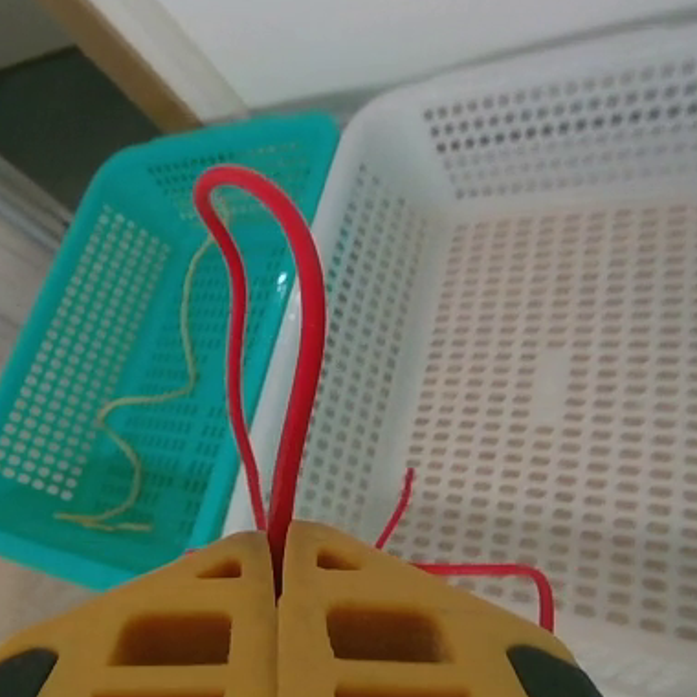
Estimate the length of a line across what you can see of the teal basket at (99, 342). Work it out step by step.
True span ≈ 35.4 cm
Edges: (64, 576), (207, 129)
Apparent span = √((207 − 64)² + (576 − 129)²) = 469 px
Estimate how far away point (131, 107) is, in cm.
262.4
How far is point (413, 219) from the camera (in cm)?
52.3
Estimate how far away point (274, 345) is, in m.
0.440
